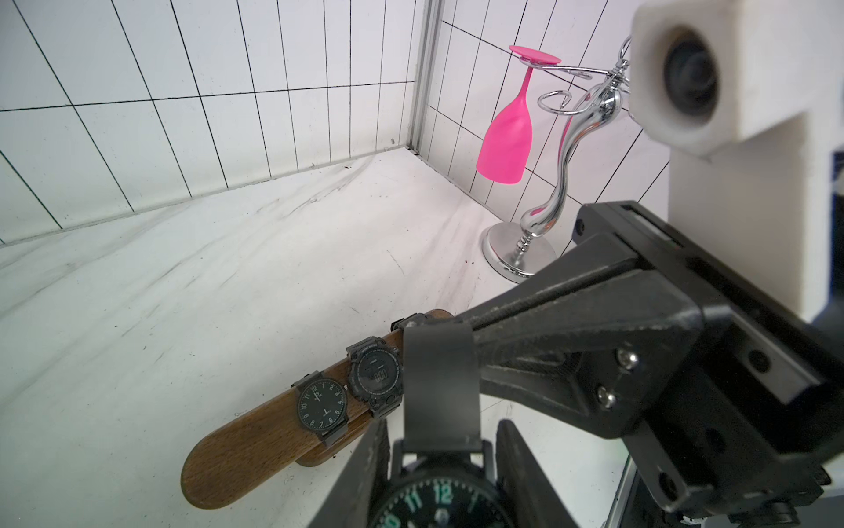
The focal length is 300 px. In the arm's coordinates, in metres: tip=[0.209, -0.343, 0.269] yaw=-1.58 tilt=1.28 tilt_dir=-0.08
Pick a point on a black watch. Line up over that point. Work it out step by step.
Black watch: at (438, 498)
Spot straight below the gripper: (433, 431)
Gap right in the image ≈ -0.005 m
Gap up in the image ≈ -0.021 m
Image right, in the arm's axes = (cos(yaw), sin(yaw)) = (cos(-1.58), sin(-1.58)) = (-0.009, -1.000)
Image up, in the arm's axes = (-sin(yaw), cos(yaw)) = (1.000, -0.009)
Move = gap right × image right + gap up × image up = -0.005 × (-0.009, -1.000) + (-0.021) × (1.000, -0.009) = (-0.021, 0.005) m
Target = tip + move = (0.209, -0.343) + (-0.021, 0.005) = (0.188, -0.338) m
Distance to move = √((-0.021)² + 0.005²) = 0.022 m
Lined up to begin with (within 0.02 m)? 0.022 ≥ 0.02, so no
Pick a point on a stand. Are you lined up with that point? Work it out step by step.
Stand: at (247, 447)
Spot straight below the gripper: (433, 431)
Gap right in the image ≈ -0.100 m
Gap up in the image ≈ 0.036 m (as if seen from straight overhead; perspective puts the point's pixel below the landing spot)
Image right, in the arm's axes = (cos(yaw), sin(yaw)) = (cos(-1.58), sin(-1.58)) = (-0.009, -1.000)
Image up, in the arm's axes = (-sin(yaw), cos(yaw)) = (1.000, -0.009)
Move = gap right × image right + gap up × image up = -0.100 × (-0.009, -1.000) + 0.036 × (1.000, -0.009) = (0.037, 0.100) m
Target = tip + move = (0.209, -0.343) + (0.037, 0.100) = (0.246, -0.243) m
Distance to move = √(0.037² + 0.100²) = 0.107 m
Lined up (within 0.02 m)? 0.107 ≥ 0.02, so no
